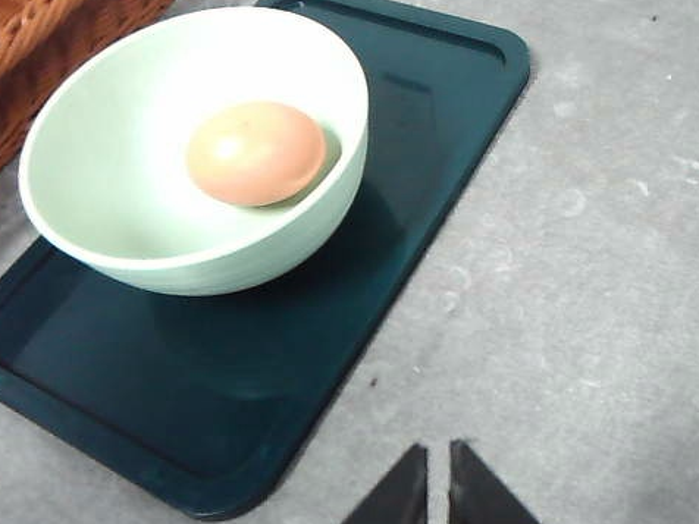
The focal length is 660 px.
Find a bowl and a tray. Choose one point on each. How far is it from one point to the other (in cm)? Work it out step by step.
Bowl: pixel (109, 193), depth ≈ 27.2 cm
Tray: pixel (197, 395), depth ≈ 25.9 cm
Offset in the image plane ≈ 9.1 cm
Depth offset = 27.2 - 25.9 = 1.3 cm
Straight-line distance = sqrt(offset in the image plane^2 + depth offset^2) = sqrt(9.1^2 + 1.3^2) = 9.2 cm
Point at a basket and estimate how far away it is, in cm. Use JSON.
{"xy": [21, 41], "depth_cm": 29.2}
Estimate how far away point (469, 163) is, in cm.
29.7
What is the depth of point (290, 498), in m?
0.239
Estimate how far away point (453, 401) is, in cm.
25.1
